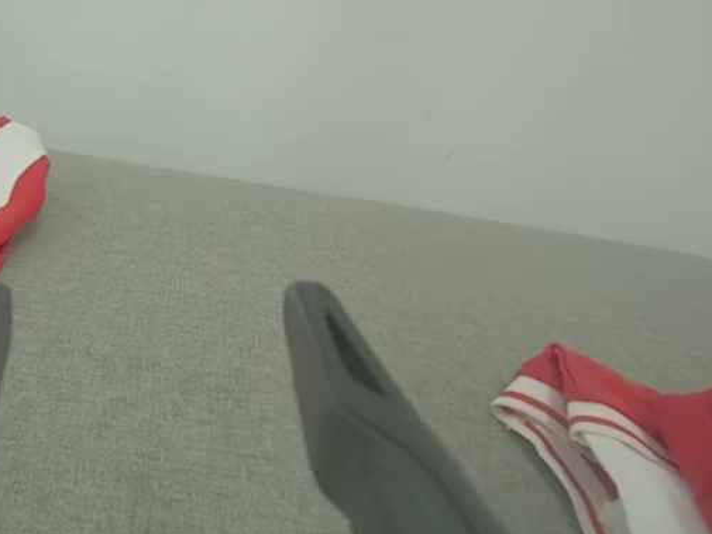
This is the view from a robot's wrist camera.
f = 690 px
Input: Tell me the depth offset from the spot at pixel [546, 514] to the spot at pixel [650, 352]. Tell me briefly.
Output: 0.132 m more distance.
Input: Compute the depth of the spot at pixel [640, 68] in camera coordinates. Tell me briefly.
Output: 0.729 m.
Input: Guess how far the spot at pixel [298, 44] is from the lens. Tell me briefly.
Output: Approximately 0.651 m.
Input: Is the spot at pixel [635, 14] at less than 1 m from the camera? Reply YES or NO.
Output: YES.
